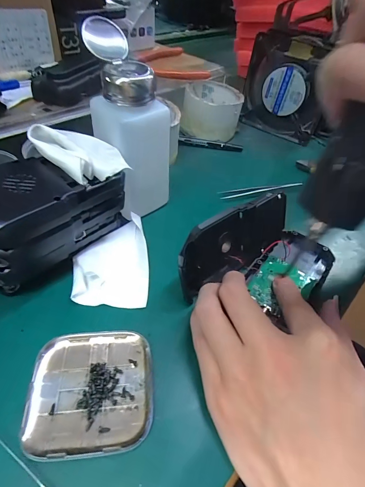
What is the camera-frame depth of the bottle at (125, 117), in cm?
24.0
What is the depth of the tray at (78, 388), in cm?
17.3
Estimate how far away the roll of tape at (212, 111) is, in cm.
40.4
